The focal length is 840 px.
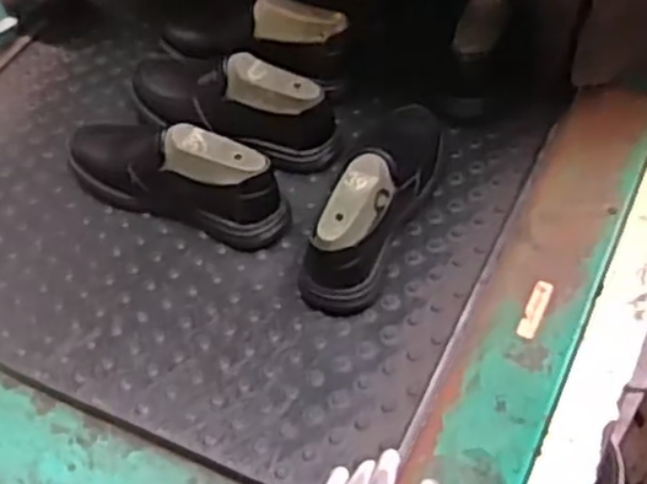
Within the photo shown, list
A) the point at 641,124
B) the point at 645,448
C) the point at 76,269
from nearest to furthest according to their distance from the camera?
the point at 76,269
the point at 641,124
the point at 645,448

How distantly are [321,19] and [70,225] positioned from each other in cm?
39.2

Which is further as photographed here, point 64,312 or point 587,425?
point 64,312

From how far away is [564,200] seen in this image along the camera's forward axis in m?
0.93

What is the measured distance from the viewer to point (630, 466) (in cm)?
155.4

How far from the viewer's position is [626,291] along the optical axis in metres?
0.84

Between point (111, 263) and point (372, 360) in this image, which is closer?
point (372, 360)

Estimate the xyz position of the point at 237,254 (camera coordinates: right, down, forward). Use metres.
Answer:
(-0.094, 0.014, 0.909)

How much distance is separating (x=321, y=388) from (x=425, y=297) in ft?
0.49

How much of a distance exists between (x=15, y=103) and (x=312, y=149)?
40.8cm

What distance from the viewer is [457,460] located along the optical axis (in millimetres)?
722

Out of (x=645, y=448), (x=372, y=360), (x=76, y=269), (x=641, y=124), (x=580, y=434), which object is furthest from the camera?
(x=645, y=448)

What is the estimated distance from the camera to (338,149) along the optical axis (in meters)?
1.00

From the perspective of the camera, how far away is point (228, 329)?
2.753 ft

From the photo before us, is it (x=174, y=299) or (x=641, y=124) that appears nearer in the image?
(x=174, y=299)

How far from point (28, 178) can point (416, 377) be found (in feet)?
1.71

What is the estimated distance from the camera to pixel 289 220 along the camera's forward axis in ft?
3.02

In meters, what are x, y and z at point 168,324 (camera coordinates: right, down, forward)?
(-0.158, 0.085, 0.845)

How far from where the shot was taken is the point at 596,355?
784mm

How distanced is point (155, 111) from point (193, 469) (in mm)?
466

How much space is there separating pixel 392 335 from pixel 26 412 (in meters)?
0.36

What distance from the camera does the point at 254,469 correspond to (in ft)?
2.42

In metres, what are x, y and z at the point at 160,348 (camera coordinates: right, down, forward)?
(-0.163, 0.106, 0.827)
